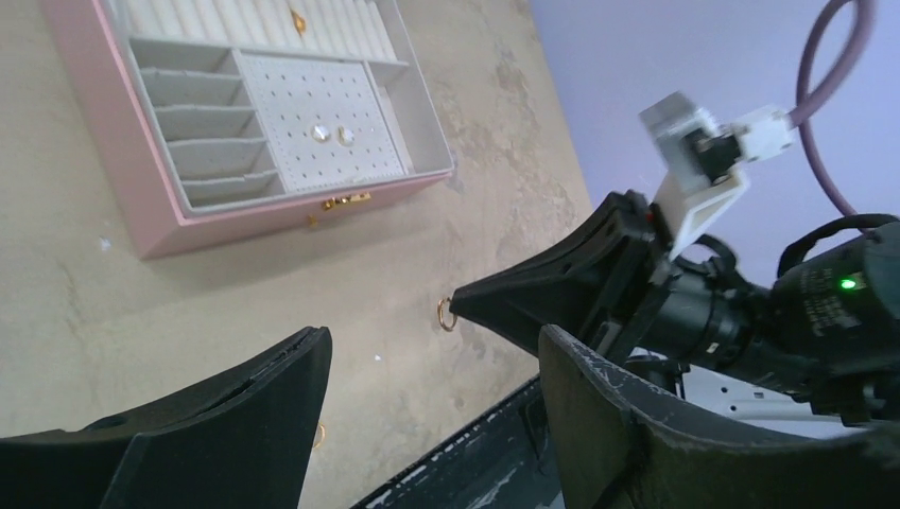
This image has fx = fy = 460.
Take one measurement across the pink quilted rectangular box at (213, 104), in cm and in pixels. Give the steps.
Actual size ~ 24.0 cm
Edge pixels: (91, 130), (416, 63)
Apparent size = sqrt((416 - 91)**2 + (130 - 63)**2) = 332 px
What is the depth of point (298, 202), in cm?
28.6
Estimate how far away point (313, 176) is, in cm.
29.9
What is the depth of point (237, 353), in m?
0.31
